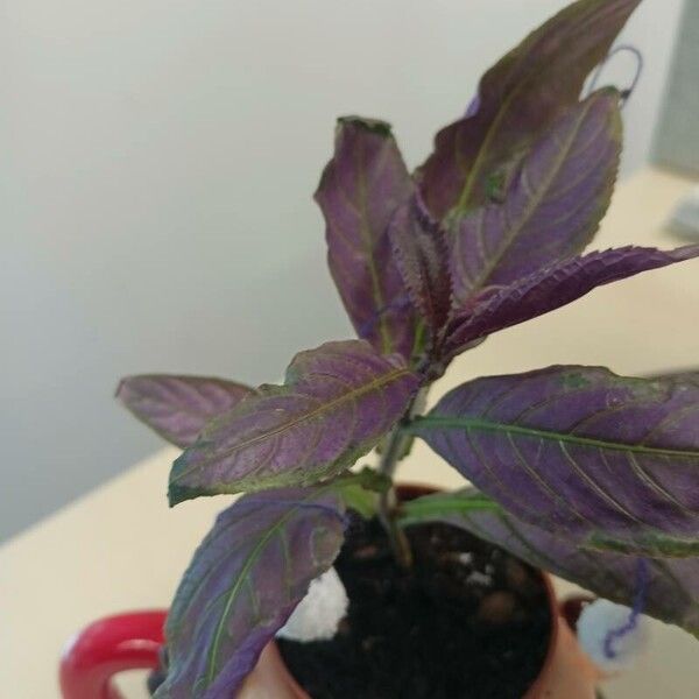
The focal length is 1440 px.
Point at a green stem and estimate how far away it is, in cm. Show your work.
Location: (390, 493)
Opposite edges: (397, 560), (423, 388)
Size in pixels = √((423 - 397)² + (560 - 388)²) = 174 px
Physical size ≈ 6.4 cm
Depth = focal length · physical size / size in pixels = 1440 · 6.4 / 174 = 53.0 cm
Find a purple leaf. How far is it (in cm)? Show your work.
Location: (299, 424)
Opposite edges: (169, 492), (407, 368)
Size in pixels = √((407 - 169)² + (492 - 368)²) = 268 px
Physical size ≈ 7.6 cm
Depth = focal length · physical size / size in pixels = 1440 · 7.6 / 268 = 40.8 cm
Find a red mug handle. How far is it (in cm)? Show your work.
Location: (111, 654)
Opposite edges: (61, 687), (166, 614)
Size in pixels = √((166 - 61)² + (687 - 614)²) = 128 px
Physical size ≈ 4.8 cm
Depth = focal length · physical size / size in pixels = 1440 · 4.8 / 128 = 54.0 cm
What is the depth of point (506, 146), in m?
0.51
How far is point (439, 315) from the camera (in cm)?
46.6
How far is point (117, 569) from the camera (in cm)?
70.8
